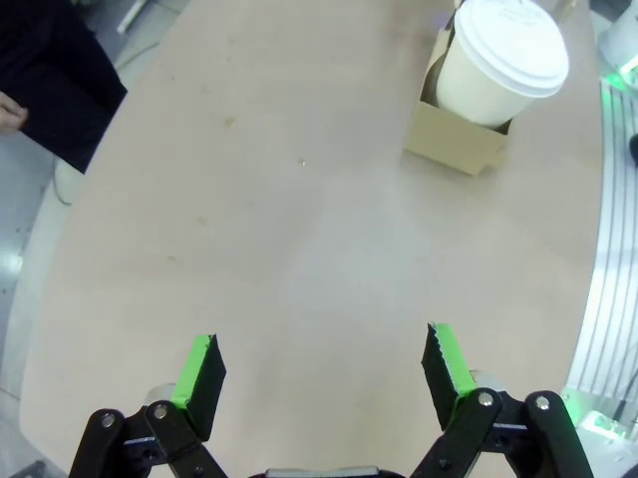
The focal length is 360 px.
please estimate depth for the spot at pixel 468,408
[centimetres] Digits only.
8.9
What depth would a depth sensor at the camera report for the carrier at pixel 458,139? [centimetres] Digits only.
30.0
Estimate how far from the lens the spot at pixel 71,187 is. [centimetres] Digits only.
137.2
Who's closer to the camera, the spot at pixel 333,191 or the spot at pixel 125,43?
spot at pixel 333,191
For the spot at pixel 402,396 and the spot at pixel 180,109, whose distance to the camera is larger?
spot at pixel 180,109
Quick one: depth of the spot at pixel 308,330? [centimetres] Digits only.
33.4
